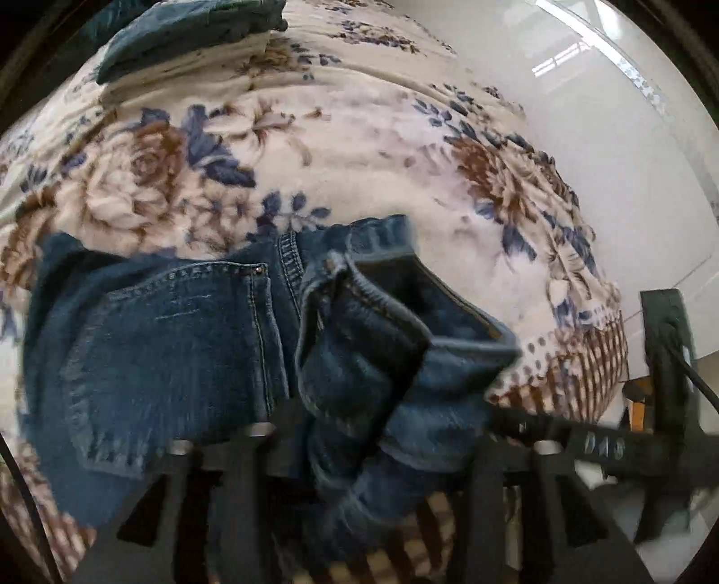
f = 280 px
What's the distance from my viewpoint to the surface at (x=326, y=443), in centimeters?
8.6 centimeters from the camera.
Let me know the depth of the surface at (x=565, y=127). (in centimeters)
Looks like 35.9 centimeters.
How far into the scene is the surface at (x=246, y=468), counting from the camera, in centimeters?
Its depth is about 6.3 centimeters.
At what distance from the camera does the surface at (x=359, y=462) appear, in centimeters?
That's 8.4 centimeters.
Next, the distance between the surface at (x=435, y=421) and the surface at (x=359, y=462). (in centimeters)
Somewhere around 3.2 centimeters.
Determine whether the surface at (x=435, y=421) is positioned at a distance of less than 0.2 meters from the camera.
Yes.
